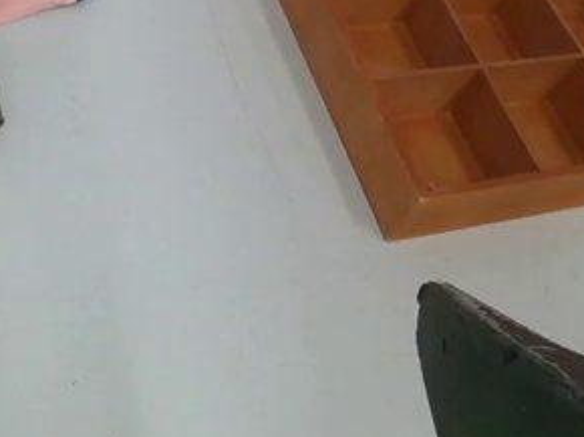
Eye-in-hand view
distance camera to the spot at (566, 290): 50.9 cm
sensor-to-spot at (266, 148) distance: 49.8 cm
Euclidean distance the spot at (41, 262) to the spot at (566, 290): 31.9 cm
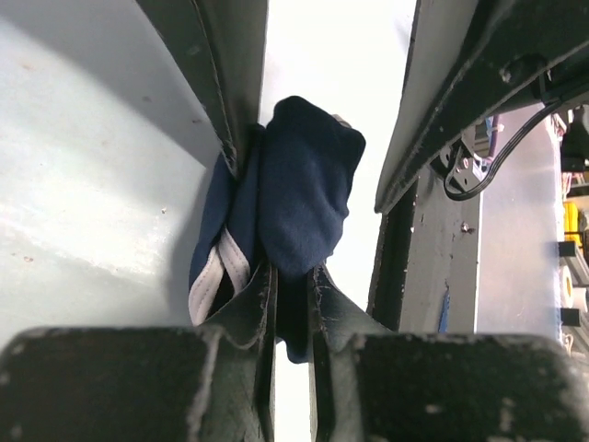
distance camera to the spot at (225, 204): 13.1 cm
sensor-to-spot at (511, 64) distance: 7.6 cm
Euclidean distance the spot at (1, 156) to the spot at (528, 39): 13.2 cm
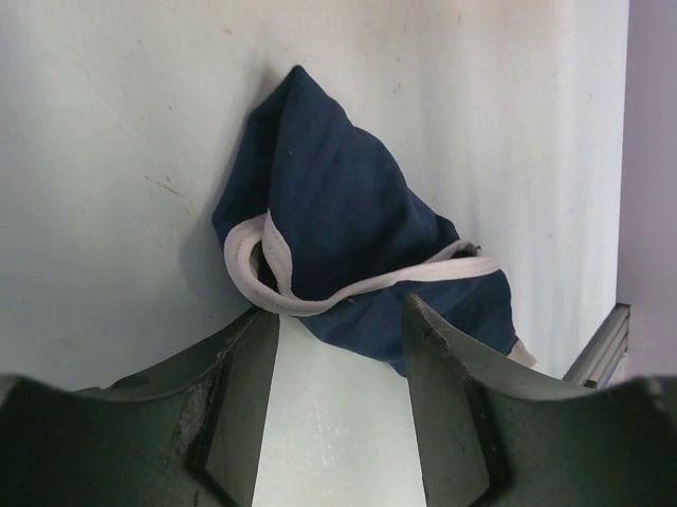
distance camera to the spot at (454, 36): 22.9 cm
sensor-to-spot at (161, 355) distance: 12.9 cm
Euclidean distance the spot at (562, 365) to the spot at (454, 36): 35.5 cm
